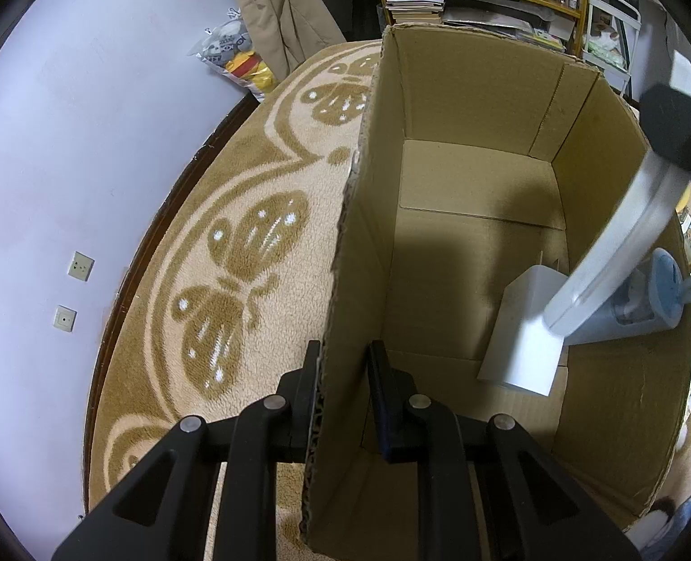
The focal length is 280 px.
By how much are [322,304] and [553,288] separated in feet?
0.483

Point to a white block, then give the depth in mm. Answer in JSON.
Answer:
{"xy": [525, 335], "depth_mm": 107}

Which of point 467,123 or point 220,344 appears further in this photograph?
point 220,344

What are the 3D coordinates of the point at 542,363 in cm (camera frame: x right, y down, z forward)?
(8.9, 3.8, 9.8)

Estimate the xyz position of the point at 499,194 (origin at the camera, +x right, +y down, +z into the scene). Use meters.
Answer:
(0.113, -0.063, 0.175)

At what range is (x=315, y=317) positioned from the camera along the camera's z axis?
194 millimetres

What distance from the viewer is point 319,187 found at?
0.764 feet

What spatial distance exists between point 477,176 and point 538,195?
52 millimetres

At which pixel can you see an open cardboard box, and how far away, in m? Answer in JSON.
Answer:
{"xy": [485, 200], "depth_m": 0.176}

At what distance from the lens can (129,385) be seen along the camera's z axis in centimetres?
22.6

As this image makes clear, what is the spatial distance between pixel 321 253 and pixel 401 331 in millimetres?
85

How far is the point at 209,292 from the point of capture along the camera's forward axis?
0.758 ft

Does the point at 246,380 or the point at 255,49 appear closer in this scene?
the point at 246,380

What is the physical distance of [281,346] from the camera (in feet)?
0.636

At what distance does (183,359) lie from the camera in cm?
21.8

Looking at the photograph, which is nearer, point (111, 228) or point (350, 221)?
point (350, 221)

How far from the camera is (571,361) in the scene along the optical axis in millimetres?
130

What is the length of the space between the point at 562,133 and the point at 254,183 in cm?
28.5

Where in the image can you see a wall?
[80, 164]

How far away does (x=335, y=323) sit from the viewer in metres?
0.074
